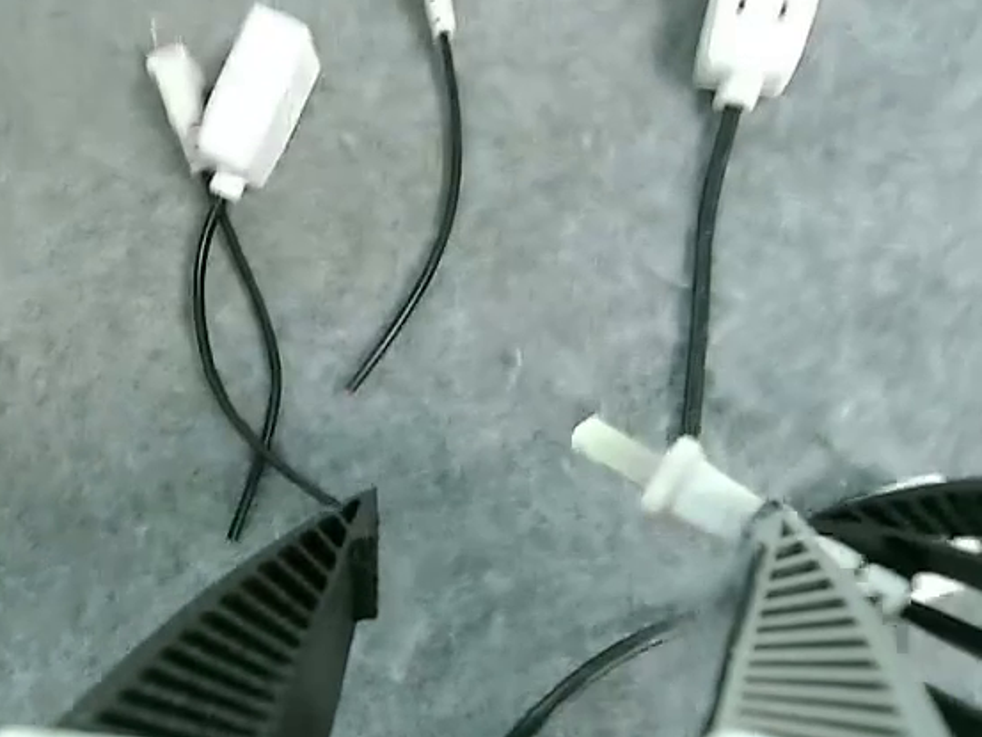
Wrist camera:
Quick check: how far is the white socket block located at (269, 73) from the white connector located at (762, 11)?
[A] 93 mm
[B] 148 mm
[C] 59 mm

B

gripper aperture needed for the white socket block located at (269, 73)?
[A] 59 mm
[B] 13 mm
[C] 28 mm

C

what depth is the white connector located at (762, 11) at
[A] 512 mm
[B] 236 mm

B

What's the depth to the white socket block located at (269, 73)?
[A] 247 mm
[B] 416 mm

A

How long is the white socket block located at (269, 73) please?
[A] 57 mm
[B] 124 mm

A

